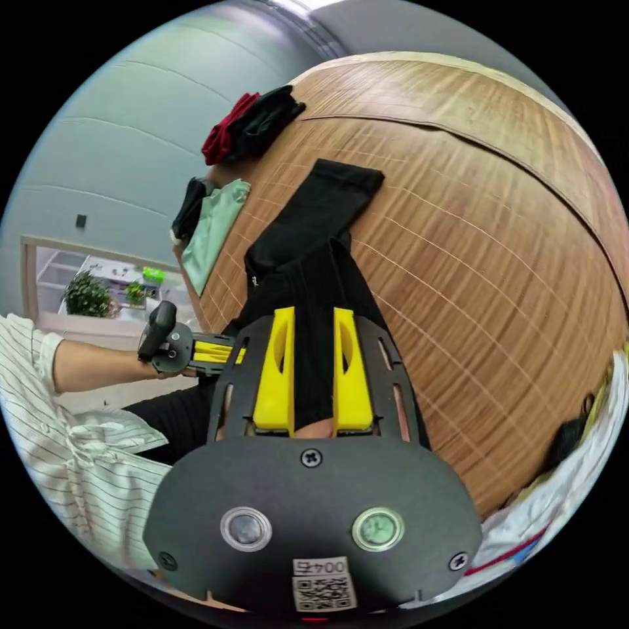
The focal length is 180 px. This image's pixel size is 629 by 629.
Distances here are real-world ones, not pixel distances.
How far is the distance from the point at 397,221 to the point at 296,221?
220mm

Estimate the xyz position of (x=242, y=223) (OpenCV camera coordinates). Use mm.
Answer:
(-239, -313, 516)

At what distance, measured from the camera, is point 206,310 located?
0.554 metres

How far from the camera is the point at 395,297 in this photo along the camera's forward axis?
10.42 inches

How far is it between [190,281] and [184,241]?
0.856 feet

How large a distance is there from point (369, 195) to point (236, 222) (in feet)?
1.478

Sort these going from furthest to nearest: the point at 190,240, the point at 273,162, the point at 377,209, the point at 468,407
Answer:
the point at 190,240 > the point at 273,162 > the point at 377,209 > the point at 468,407

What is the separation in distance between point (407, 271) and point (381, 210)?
127 mm

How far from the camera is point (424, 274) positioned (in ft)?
0.794

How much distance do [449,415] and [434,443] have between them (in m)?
0.049

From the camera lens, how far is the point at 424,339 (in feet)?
0.777

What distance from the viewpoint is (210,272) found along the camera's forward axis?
575 mm

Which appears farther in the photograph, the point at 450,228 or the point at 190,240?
the point at 190,240

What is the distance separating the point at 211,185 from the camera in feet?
2.177

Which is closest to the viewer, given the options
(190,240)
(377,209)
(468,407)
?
(468,407)

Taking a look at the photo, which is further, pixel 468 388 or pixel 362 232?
pixel 362 232

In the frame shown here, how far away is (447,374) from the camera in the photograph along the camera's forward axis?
0.213m

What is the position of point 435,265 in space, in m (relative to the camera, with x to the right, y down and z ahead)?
(0.178, -0.084, 0.234)

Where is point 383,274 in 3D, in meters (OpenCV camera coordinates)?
(0.107, -0.074, 0.277)

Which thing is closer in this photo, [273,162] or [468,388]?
[468,388]

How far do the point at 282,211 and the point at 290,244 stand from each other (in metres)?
0.125

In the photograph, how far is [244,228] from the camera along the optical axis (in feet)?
1.657

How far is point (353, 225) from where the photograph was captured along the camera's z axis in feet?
1.032
